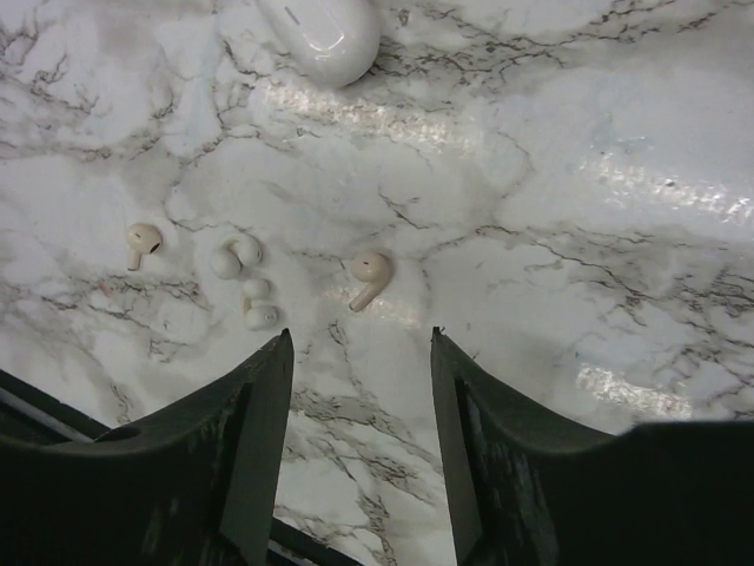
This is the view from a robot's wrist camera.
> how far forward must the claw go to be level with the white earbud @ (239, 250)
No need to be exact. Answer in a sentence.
Looking down the gripper's axis, the fingertips are behind the white earbud @ (239, 250) by 9 cm.
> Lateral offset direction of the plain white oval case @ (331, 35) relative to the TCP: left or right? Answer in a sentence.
To bring the tool in line with the plain white oval case @ (331, 35), nudge it left.
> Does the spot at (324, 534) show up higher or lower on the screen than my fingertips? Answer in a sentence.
In the photo, the spot at (324, 534) appears lower than the fingertips.
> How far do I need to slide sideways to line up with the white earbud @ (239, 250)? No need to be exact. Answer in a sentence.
The arm's lateral step to align the jaws with the white earbud @ (239, 250) is 7 cm to the left.
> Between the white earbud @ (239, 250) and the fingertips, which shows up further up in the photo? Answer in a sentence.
The white earbud @ (239, 250) is further up in the photo.
